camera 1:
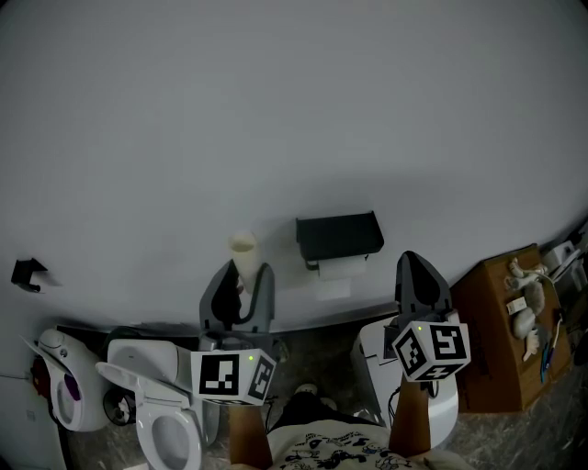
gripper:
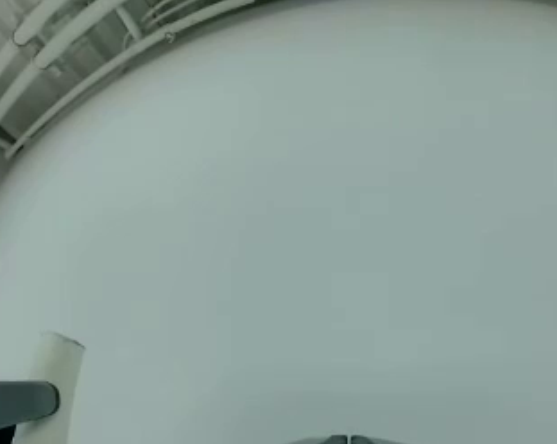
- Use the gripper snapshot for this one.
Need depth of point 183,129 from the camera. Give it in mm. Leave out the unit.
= 654
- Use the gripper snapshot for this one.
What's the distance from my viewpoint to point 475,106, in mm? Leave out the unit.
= 404
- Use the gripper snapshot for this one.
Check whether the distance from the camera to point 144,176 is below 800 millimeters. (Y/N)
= Y
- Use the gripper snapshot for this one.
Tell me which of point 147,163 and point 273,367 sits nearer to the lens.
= point 273,367
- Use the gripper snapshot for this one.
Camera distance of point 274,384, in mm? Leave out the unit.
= 261
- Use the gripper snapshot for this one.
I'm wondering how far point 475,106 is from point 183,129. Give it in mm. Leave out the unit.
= 601
